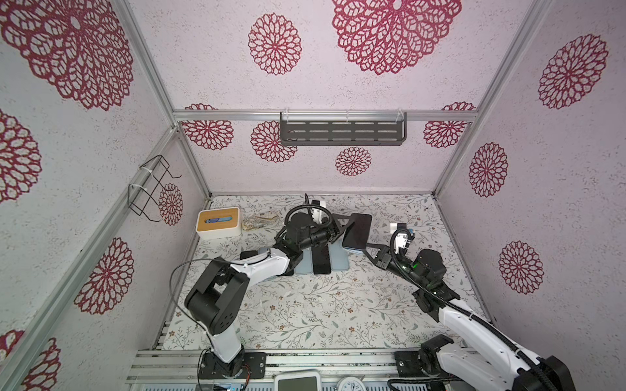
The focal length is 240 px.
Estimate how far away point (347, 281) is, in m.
0.94
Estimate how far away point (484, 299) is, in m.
0.95
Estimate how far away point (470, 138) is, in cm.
100.7
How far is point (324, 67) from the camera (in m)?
0.83
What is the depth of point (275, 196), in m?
1.23
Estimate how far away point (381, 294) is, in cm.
91.2
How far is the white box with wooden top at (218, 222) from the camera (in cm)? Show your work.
Opposite edges: (216, 207), (219, 238)
True size: about 14.0 cm
Size in pixels = sqrt((219 - 216)^2 + (238 - 207)^2) = 31 px
Distance = focal length * true size / size in pixels = 240 * 14.0 / 31 = 108.4 cm
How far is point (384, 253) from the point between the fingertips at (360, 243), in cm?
8.0
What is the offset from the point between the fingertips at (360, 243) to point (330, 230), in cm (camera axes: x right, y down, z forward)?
-9.2, -4.0, -1.5
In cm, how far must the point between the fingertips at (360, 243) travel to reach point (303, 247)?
17.4
